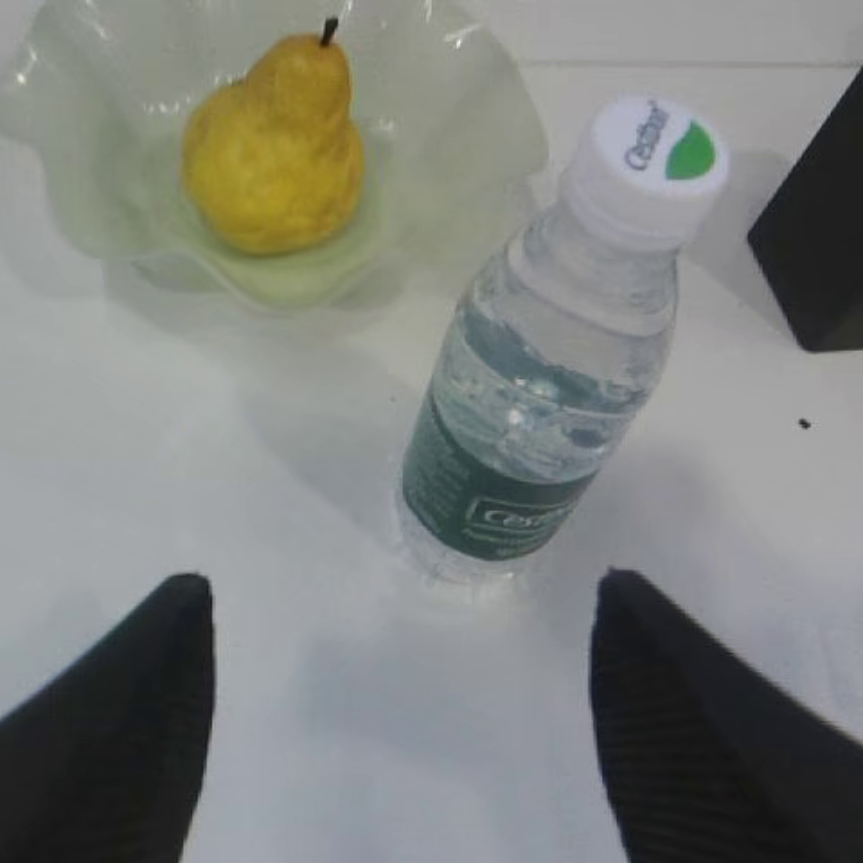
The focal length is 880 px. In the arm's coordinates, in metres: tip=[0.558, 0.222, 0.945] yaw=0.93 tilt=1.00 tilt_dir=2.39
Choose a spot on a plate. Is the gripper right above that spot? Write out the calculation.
Plate: pixel (434, 108)
Where the gripper would land: (296, 847)
Offset right in the image ≈ 0.043 m
Offset up in the image ≈ 0.317 m
Image right, in the arm's axes = (cos(yaw), sin(yaw)) = (cos(0.93), sin(0.93)) = (0.598, 0.802)
Image up, in the arm's axes = (-sin(yaw), cos(yaw)) = (-0.802, 0.598)
Move = offset right * image right + offset up * image up = 0.043 * (0.598, 0.802) + 0.317 * (-0.802, 0.598) = (-0.229, 0.224) m
New position = tip + move = (0.558, 0.222) + (-0.229, 0.224) = (0.329, 0.446) m
Length of the move = sqrt((-0.229)^2 + 0.224^2) = 0.320 m
Lined up (within 0.02 m)? 0.320 >= 0.02, so no
